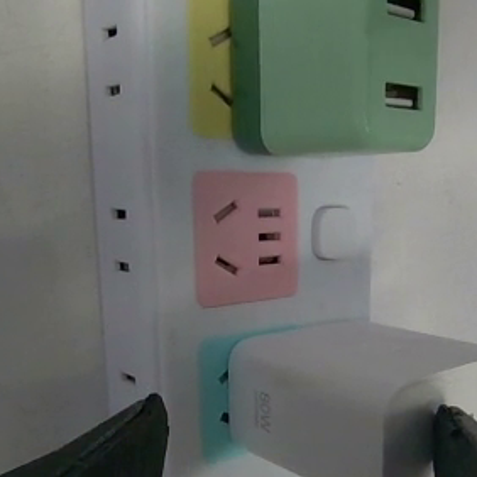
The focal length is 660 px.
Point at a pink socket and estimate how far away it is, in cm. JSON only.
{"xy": [244, 239], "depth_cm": 16.8}
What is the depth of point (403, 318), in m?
0.27
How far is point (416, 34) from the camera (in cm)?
13.7
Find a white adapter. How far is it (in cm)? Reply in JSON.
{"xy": [367, 411], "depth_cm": 13.8}
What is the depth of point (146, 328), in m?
0.16
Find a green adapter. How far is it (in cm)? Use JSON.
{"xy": [325, 48], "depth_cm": 13.8}
